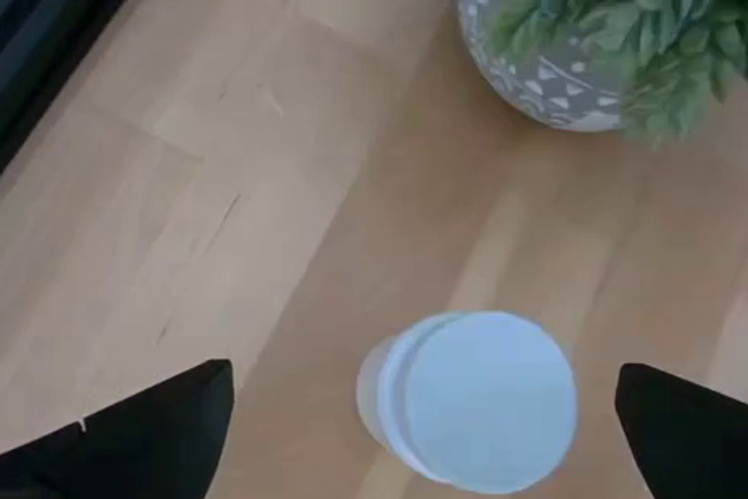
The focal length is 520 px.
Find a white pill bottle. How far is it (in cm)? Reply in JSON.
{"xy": [482, 406], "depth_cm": 10.2}
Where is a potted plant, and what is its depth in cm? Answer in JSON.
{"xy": [651, 57], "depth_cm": 11.9}
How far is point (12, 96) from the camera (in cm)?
16.2
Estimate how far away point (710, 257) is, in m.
0.194
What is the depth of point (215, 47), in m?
0.186
